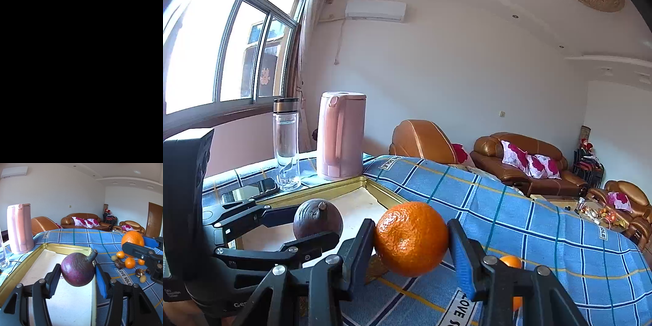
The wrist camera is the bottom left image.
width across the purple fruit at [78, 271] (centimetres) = 4.5
